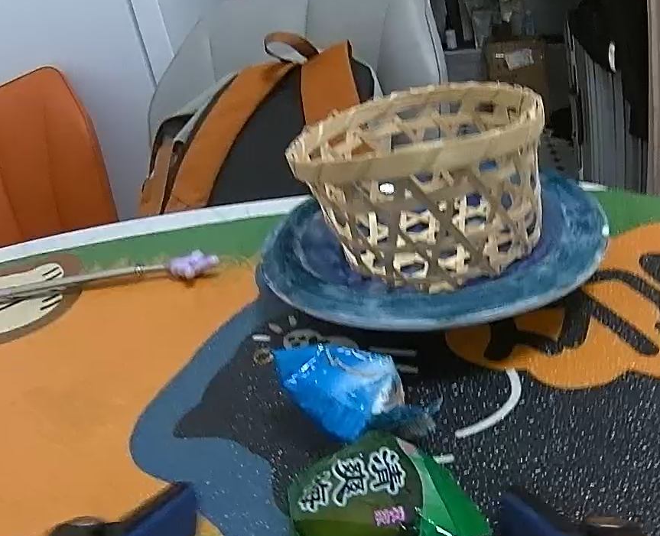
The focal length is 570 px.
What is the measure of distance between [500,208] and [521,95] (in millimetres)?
68

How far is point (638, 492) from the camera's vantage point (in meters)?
0.15

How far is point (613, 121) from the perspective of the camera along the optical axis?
1.43 m

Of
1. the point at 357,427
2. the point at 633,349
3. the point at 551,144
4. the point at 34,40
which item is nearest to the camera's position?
the point at 357,427

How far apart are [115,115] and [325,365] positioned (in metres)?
1.01

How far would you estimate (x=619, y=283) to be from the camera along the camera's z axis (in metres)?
0.24

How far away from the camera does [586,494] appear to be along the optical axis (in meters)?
0.15

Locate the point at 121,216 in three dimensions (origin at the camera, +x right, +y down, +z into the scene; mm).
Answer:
(-431, -117, 1134)

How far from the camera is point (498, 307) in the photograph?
19.6 cm

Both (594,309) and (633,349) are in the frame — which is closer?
(633,349)

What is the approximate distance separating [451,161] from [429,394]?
0.09 m

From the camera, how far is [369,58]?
67.5cm

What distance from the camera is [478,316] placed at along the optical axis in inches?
7.74

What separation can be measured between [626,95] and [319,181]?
1442mm

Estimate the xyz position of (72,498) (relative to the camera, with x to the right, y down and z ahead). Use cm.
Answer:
(-10.5, 8.9, 20.0)

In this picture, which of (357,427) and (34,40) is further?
(34,40)

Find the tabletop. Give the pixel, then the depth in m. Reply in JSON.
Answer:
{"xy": [37, 417], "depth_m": 0.252}

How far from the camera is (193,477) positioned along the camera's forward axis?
0.648 feet
